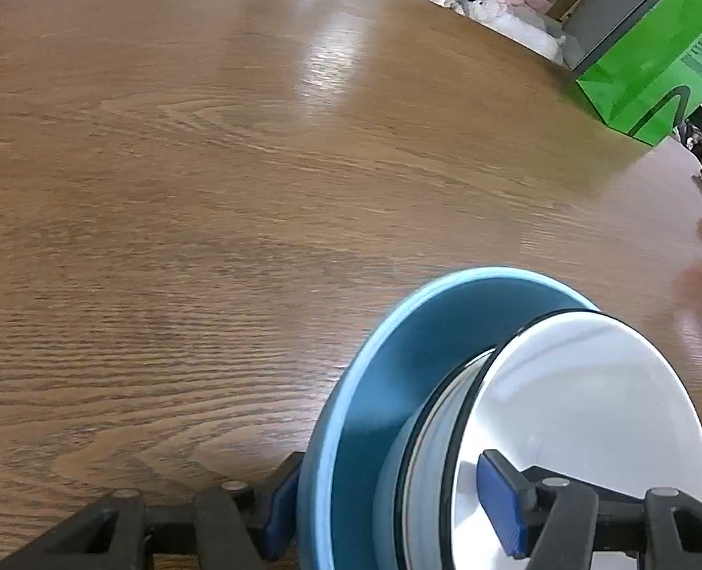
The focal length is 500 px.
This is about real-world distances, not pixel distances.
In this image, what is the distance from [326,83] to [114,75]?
17.2 cm

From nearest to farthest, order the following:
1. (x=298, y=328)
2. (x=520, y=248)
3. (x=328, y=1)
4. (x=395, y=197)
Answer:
(x=298, y=328), (x=395, y=197), (x=520, y=248), (x=328, y=1)

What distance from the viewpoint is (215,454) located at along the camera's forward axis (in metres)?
0.219

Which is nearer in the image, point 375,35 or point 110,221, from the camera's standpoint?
point 110,221

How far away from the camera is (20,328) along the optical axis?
205 millimetres

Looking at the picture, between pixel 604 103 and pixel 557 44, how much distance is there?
8.522 ft

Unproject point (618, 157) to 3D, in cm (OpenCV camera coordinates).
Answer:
(36.8, -18.9, 61.8)

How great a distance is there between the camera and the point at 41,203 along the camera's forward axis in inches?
9.45

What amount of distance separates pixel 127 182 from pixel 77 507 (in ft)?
0.590

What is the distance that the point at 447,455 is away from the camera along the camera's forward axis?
100 mm

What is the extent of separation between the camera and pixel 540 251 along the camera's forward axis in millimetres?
409

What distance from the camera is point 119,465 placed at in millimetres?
197

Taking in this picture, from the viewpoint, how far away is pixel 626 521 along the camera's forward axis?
79 millimetres

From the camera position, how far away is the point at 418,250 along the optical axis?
341mm

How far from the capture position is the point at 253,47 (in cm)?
38.2

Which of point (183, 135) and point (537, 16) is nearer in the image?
point (183, 135)

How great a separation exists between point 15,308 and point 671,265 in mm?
658

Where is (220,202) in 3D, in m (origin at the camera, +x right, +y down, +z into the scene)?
(-0.078, -0.050, 0.291)

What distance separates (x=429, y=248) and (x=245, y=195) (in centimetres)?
13.1

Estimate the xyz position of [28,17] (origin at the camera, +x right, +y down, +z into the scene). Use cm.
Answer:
(-26.5, -22.4, 30.1)

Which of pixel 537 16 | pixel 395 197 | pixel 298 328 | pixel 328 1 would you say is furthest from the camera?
pixel 537 16

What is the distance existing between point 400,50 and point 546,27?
10.814ft

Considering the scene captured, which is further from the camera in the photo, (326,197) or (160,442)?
(326,197)
